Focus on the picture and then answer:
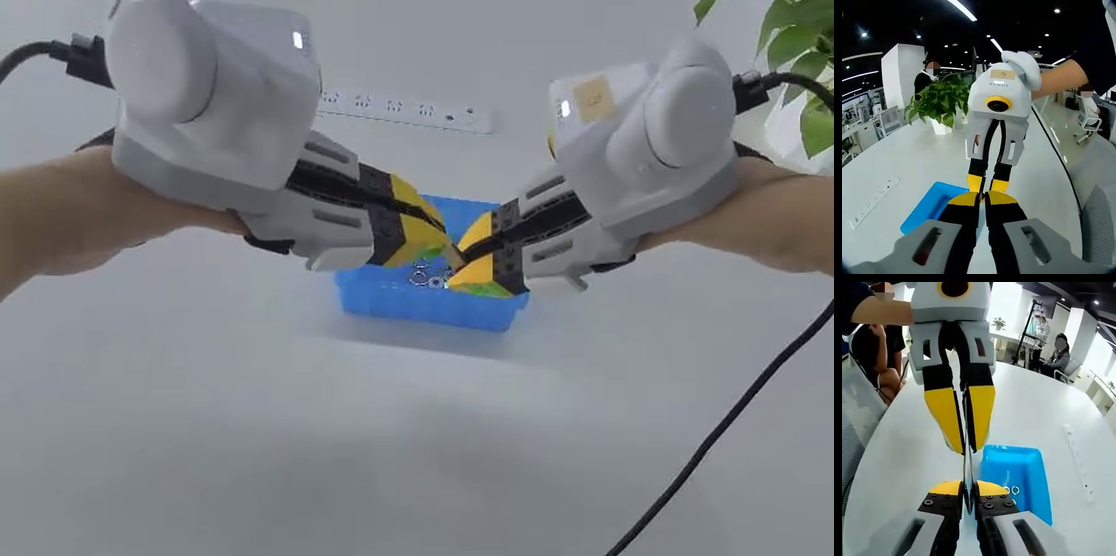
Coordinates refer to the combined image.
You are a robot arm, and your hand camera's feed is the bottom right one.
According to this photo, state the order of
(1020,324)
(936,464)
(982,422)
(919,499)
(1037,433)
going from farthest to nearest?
1. (1020,324)
2. (1037,433)
3. (936,464)
4. (919,499)
5. (982,422)

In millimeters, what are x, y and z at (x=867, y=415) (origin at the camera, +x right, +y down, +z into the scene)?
(-284, -9, 244)

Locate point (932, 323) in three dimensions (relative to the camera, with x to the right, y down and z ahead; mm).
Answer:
(-44, -95, 98)

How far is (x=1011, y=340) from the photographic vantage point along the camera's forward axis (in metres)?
1.751

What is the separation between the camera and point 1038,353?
1.982 m

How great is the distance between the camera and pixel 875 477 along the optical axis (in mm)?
178

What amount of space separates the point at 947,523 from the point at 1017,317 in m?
4.091

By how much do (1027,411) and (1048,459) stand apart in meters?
0.175

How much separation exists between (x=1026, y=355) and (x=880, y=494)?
2.393 meters

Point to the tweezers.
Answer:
(967, 478)

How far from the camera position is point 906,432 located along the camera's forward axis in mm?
270

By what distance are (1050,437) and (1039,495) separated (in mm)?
206

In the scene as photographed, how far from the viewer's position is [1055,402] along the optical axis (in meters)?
0.513

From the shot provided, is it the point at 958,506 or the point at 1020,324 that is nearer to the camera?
the point at 958,506

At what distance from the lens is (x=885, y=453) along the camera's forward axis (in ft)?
0.719

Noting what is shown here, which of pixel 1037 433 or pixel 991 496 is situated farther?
pixel 1037 433

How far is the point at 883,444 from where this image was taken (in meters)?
0.231

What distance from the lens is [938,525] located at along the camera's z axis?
4.5 cm
